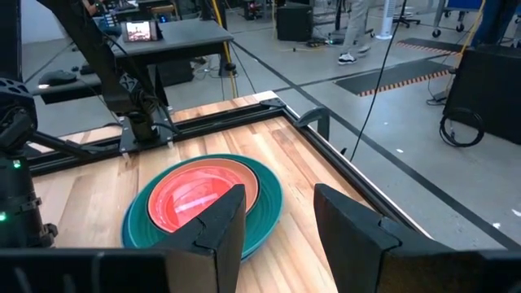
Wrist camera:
> What is the depth gap between the gripper fingertips and the orange plate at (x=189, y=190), along the approach direction only?
0.324 meters
> Relative to the gripper, how far over to the left or right is the orange plate?
Left: 0.138 meters
